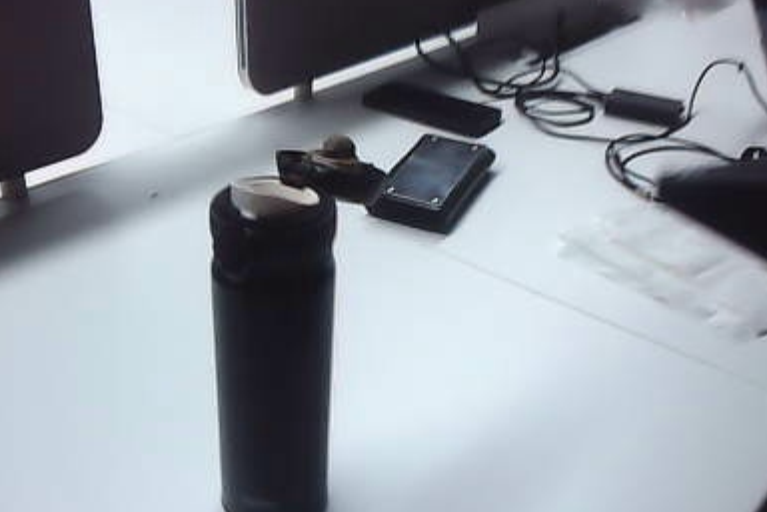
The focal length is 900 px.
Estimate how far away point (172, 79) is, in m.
1.123
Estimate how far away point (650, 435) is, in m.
0.629
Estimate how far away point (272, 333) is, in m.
0.439
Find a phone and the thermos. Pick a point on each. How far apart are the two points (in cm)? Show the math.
Phone: pixel (430, 175), depth ~ 87.9 cm
Thermos: pixel (272, 359), depth ~ 45.1 cm
Gap in the image plane ~ 20.6 cm
Depth gap = 87.9 - 45.1 = 42.8 cm
Total distance = sqrt(gap in the image plane**2 + depth gap**2) = sqrt(20.6**2 + 42.8**2) = 47.5 cm
